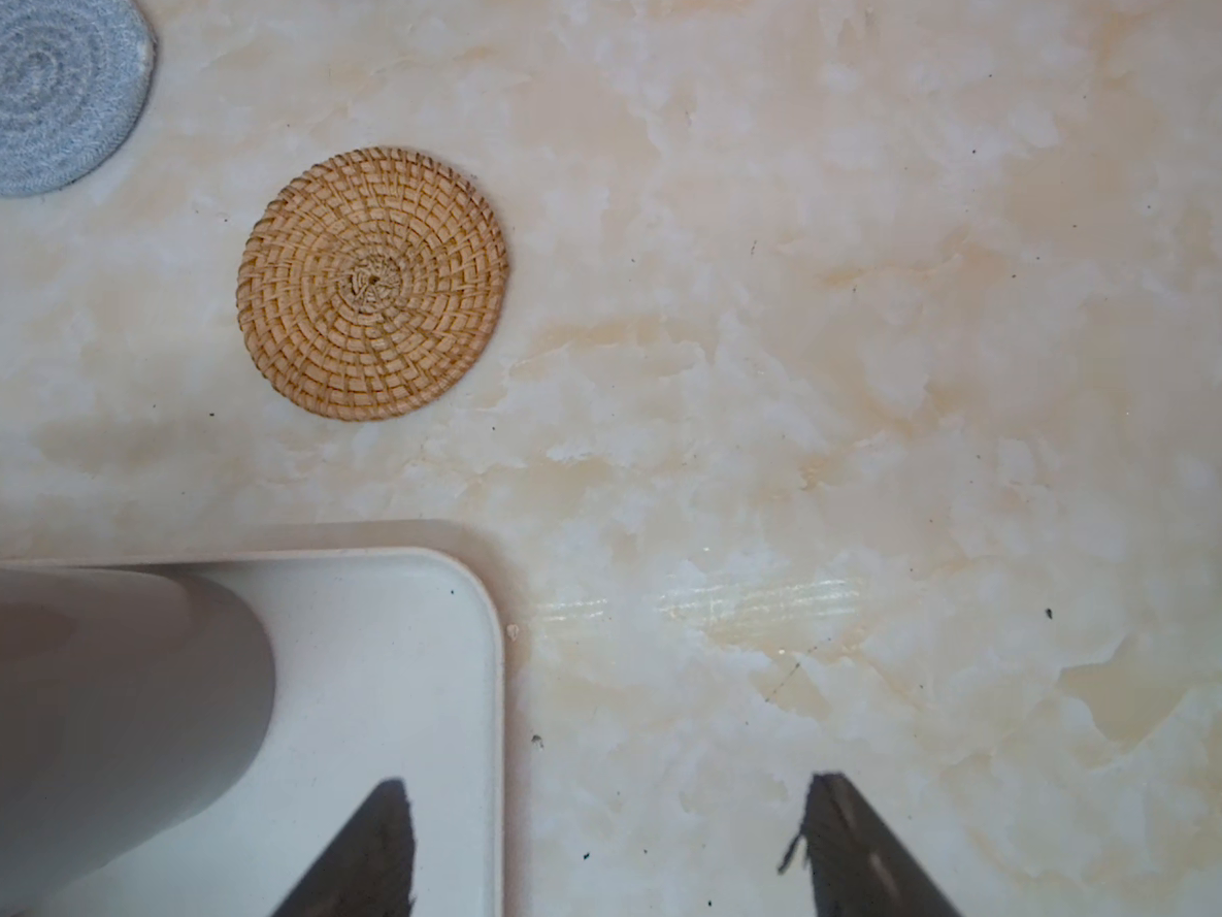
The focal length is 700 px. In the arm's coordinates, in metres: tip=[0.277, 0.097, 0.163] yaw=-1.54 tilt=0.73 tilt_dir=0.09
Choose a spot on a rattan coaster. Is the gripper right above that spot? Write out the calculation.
Rattan coaster: pixel (374, 261)
Spot straight below the gripper: (624, 692)
Gap right in the picture ≈ -0.097 m
Gap up in the picture ≈ 0.153 m
Picture right, in the arm's axes = (cos(yaw), sin(yaw)) = (cos(-1.54), sin(-1.54)) = (0.031, -1.000)
Picture up, in the arm's axes = (-sin(yaw), cos(yaw)) = (1.000, 0.031)
Move = gap right * picture right + gap up * picture up = -0.097 * (0.031, -1.000) + 0.153 * (1.000, 0.031) = (0.150, 0.102) m
Target = tip + move = (0.277, 0.097) + (0.150, 0.102) = (0.427, 0.199) m
Distance to move = sqrt(0.150^2 + 0.102^2) = 0.181 m
Lined up (within 0.02 m)? 0.181 >= 0.02, so no
